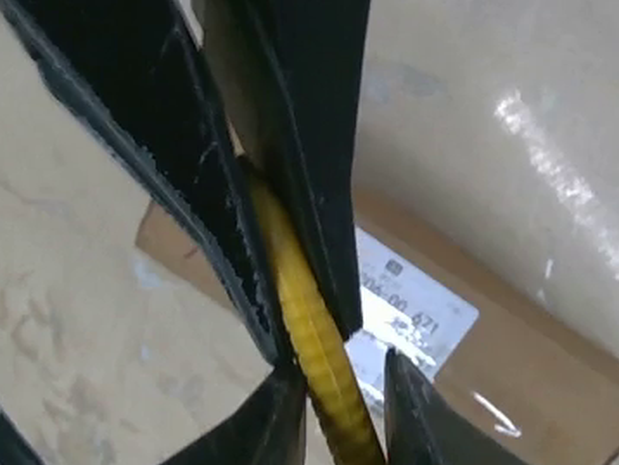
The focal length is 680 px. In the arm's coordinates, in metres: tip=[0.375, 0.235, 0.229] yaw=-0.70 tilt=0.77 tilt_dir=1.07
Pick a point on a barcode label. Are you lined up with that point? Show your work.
Barcode label: pixel (417, 317)
Spot straight below the gripper: (342, 365)
Gap right in the picture ≈ 0.003 m
Gap up in the picture ≈ -0.014 m (as if seen from straight overhead; perspective puts the point's pixel above the landing spot)
Picture right, in the arm's axes = (cos(yaw), sin(yaw)) = (cos(-0.70), sin(-0.70)) = (0.765, -0.644)
Picture up, in the arm's axes = (-sin(yaw), cos(yaw)) = (0.644, 0.765)
Move = gap right · picture right + gap up · picture up = 0.003 · (0.765, -0.644) + (-0.014) · (0.644, 0.765) = (-0.007, -0.013) m
New position = tip + move = (0.375, 0.235) + (-0.007, -0.013) = (0.368, 0.222) m
Distance to move = √((-0.007)² + (-0.013)²) = 0.015 m
Lined up (within 0.02 m)? 0.015 < 0.02, so yes
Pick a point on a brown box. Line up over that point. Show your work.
Brown box: pixel (574, 407)
Spot straight below the gripper: (342, 365)
Gap right in the picture ≈ 0.070 m
Gap up in the picture ≈ -0.051 m
Picture right, in the arm's axes = (cos(yaw), sin(yaw)) = (cos(-0.70), sin(-0.70)) = (0.765, -0.644)
Picture up, in the arm's axes = (-sin(yaw), cos(yaw)) = (0.644, 0.765)
Move = gap right · picture right + gap up · picture up = 0.070 · (0.765, -0.644) + (-0.051) · (0.644, 0.765) = (0.021, -0.084) m
New position = tip + move = (0.375, 0.235) + (0.021, -0.084) = (0.396, 0.151) m
Distance to move = √(0.021² + (-0.084)²) = 0.087 m
Lined up before moving (within 0.02 m)? 0.087 ≥ 0.02, so no
